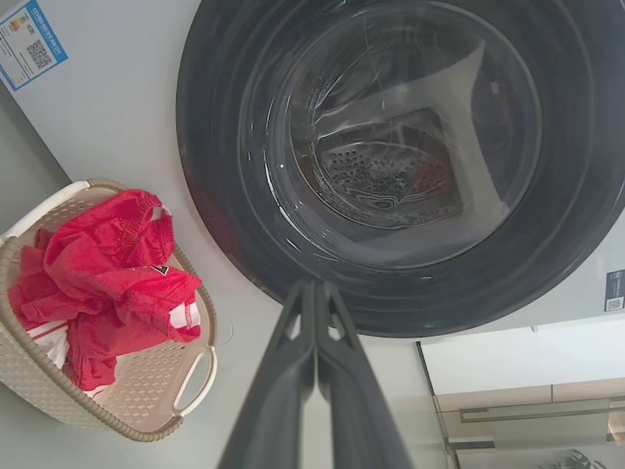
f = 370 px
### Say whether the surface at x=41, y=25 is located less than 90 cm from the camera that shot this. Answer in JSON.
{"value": true}

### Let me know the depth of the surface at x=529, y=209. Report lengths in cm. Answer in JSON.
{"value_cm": 41.3}

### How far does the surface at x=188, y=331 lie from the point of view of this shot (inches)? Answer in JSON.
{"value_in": 14.5}

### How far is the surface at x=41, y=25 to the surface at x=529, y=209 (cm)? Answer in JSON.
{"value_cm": 56.9}

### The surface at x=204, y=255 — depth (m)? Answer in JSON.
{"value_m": 0.508}

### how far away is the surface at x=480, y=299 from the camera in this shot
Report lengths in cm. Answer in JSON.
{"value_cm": 43.8}

